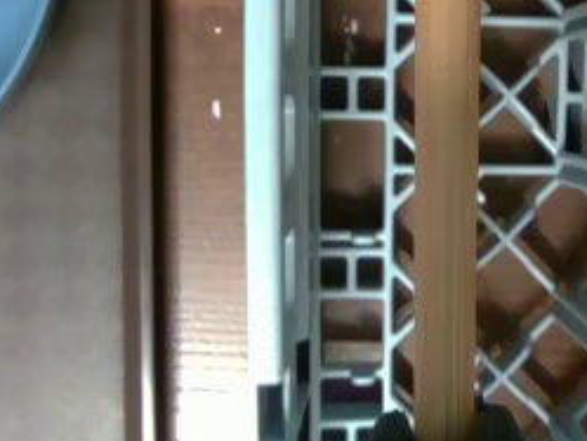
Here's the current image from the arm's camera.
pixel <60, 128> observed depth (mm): 303
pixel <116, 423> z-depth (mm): 318
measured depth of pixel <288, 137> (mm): 226
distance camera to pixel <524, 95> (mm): 279
